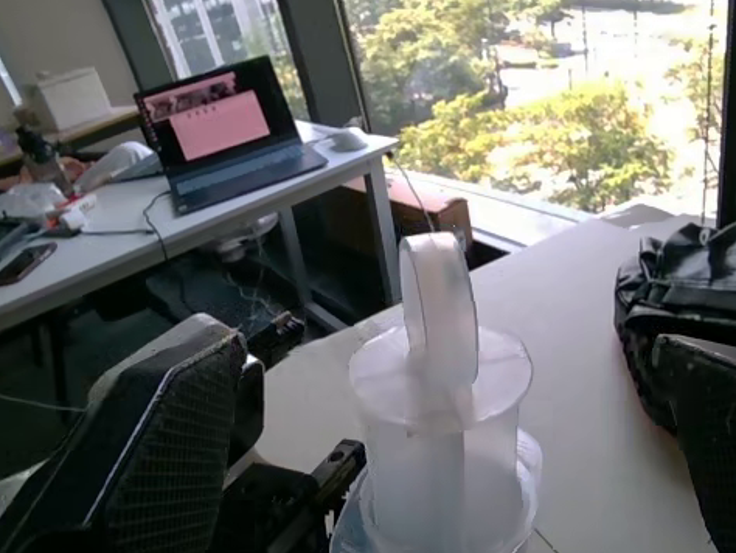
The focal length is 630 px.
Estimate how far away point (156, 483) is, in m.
0.07
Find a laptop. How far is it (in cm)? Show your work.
Position in the image: (222, 132)
Endpoints: (209, 71), (251, 192)
Apparent size = √((251 - 209)² + (192 - 71)²) = 128 px
True size ≈ 20.8 cm
Depth = focal length × true size / apparent size = 630 × 20.8 / 128 = 102.4 cm
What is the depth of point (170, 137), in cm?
102.6
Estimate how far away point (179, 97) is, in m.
1.01
